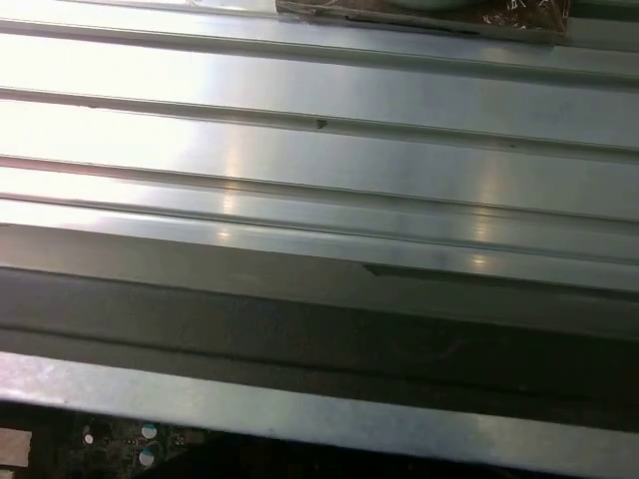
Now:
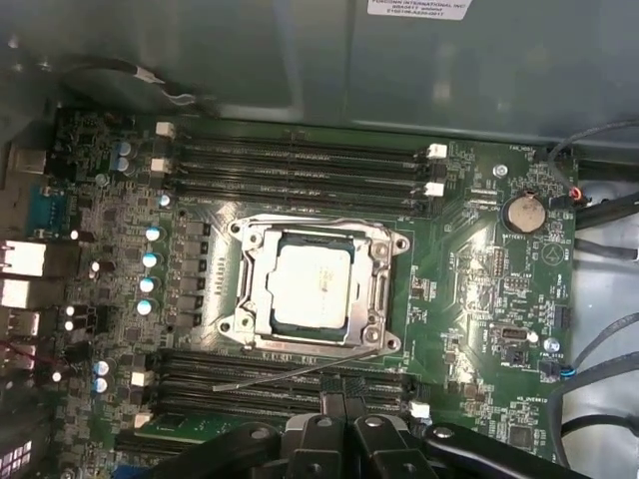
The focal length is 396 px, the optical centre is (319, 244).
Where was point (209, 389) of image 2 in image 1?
out of view
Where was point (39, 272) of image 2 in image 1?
[23, 464]
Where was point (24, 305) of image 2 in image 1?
out of view
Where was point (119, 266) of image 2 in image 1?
[116, 428]
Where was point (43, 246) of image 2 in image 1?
[28, 434]
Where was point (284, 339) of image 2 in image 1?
out of view
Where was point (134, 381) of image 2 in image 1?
out of view
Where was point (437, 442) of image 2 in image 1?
on the gripper
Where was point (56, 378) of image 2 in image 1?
out of view
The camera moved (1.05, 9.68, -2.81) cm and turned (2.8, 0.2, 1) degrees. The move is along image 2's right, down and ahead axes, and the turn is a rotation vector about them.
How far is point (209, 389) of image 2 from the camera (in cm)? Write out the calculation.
Match in image 1: out of view, so can't triangulate
Depth: about 22.3 cm
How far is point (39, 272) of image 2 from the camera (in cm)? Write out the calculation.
Match in image 1: (23, 464)
Lens distortion: small
Without the rotation = (23, 464) rotated by (-2.8, -0.2, -1) degrees = (16, 496)
Disparity in y = 496 - 272 = 224 px
Pixels from centre = 496 - 244 = 252 px
Depth = (focal length * move down - pixels from centre * move ahead) / disparity = (396 * 9.68 - 252 * (-2.81)) / 224 = (3833.28 - (-708.12)) / 224 = 4541.4 / 224 = 20.3 cm
